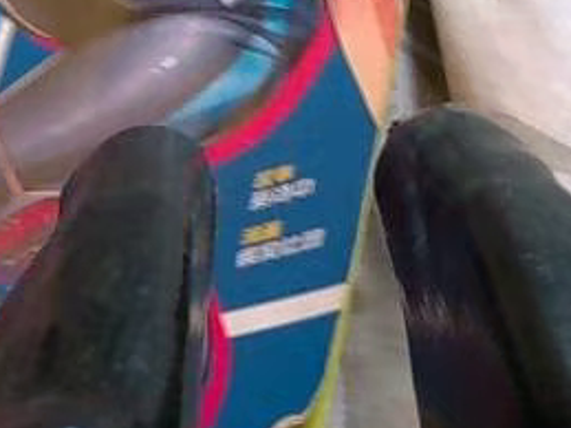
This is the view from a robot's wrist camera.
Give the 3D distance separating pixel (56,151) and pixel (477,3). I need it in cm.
8.5 cm
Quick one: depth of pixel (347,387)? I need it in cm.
15.6 cm
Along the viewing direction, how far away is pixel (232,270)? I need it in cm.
14.9 cm
